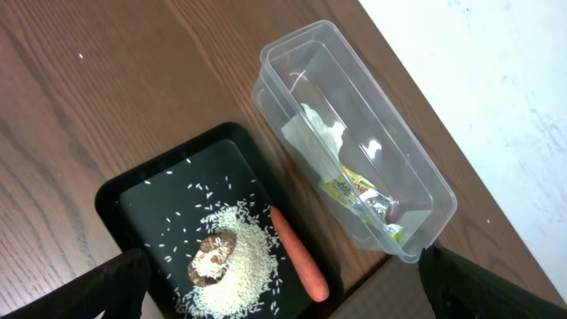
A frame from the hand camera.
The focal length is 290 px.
[INFO] the carrot at pixel [314, 282] vertical alignment error from the gripper's centerline, hand camera: Down by 229 millimeters
[INFO] fingertip-to-carrot at pixel [314, 282] lateral offset: Right by 37 millimeters
[INFO] the black tray at pixel [135, 203] left-right offset relative to the gripper: Left by 178 millimeters
[INFO] axial distance tip to the black tray at pixel [135, 203]: 211 millimeters
[INFO] approach-axis distance from the fingertips to the carrot at pixel [314, 282]: 190 millimeters
